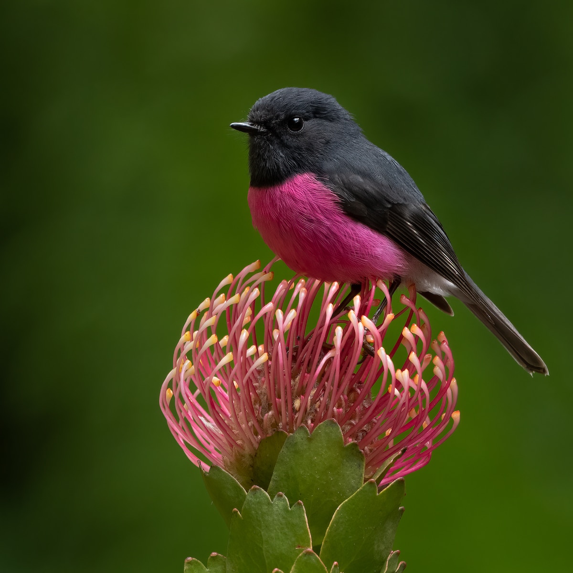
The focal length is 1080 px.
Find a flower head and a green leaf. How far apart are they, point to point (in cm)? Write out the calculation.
Flower head: at (309, 373), depth ≈ 30.9 cm
Green leaf: at (318, 472), depth ≈ 28.0 cm
Gap across the image ≈ 2.4 cm
Depth gap = 30.9 - 28.0 = 2.9 cm
Total distance = √(gap across the image² + depth gap²) = √(2.4² + 2.9²) = 3.8 cm
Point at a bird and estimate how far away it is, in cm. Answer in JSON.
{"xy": [352, 209], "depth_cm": 34.5}
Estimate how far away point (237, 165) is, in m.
0.51
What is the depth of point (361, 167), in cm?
35.8
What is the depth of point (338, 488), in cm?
28.1
